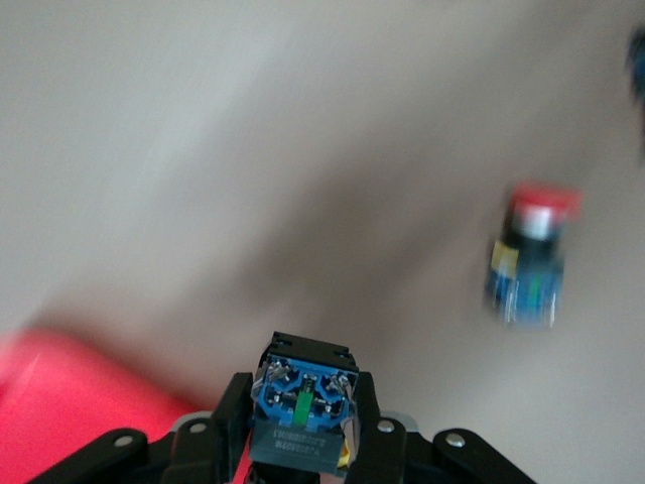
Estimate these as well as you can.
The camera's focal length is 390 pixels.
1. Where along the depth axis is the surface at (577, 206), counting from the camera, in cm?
25.4 cm.
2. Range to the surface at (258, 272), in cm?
Its depth is about 23.7 cm.
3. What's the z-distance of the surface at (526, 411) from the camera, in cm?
Estimated at 29.6 cm.
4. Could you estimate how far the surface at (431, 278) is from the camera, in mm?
That's 254 mm.
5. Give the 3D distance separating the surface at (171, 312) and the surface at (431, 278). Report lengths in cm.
That's roughly 16.4 cm.
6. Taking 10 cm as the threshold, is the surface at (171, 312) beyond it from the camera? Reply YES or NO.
YES
